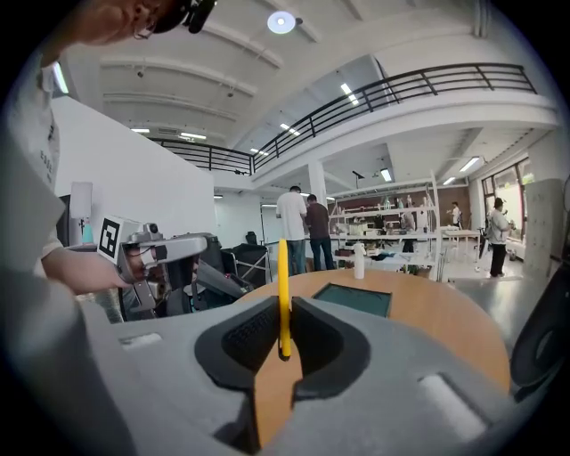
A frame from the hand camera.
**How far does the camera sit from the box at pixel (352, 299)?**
Its depth is about 0.39 m.

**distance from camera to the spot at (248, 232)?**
Estimated at 5.29 m.

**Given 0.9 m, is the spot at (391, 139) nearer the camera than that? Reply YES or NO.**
NO.

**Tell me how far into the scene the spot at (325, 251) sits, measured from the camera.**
It's about 2.33 m away.

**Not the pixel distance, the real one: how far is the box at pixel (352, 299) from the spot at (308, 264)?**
Just about 2.25 m.

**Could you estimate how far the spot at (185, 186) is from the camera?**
I'd say 1.70 m.

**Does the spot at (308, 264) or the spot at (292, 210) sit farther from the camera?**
It would be the spot at (308, 264).

